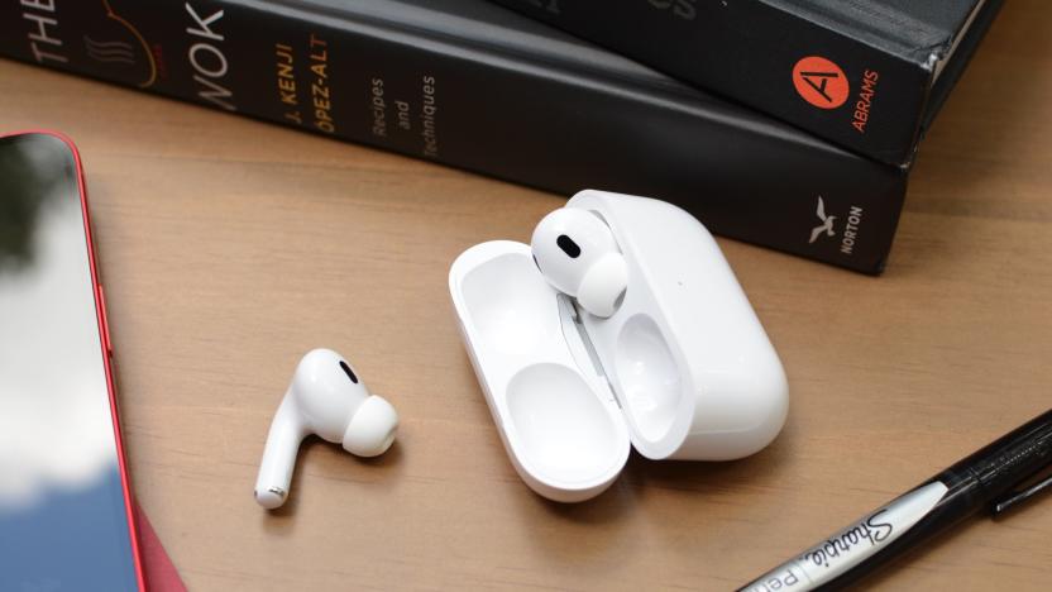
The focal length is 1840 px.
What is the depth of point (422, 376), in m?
0.38
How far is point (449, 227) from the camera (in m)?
0.41
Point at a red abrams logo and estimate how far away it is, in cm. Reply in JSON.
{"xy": [835, 87], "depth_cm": 36.8}
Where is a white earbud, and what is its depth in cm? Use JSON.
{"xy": [324, 418], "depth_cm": 35.9}
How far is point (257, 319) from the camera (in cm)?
38.7
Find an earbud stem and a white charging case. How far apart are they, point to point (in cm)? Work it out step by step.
Earbud stem: at (280, 456), depth ≈ 36.0 cm
White charging case: at (621, 357), depth ≈ 36.8 cm
Gap across the image ≈ 7.0 cm
Depth gap = 36.8 − 36.0 = 0.8 cm
Distance = √(gap across the image² + depth gap²) = √(7.0² + 0.8²) = 7.0 cm
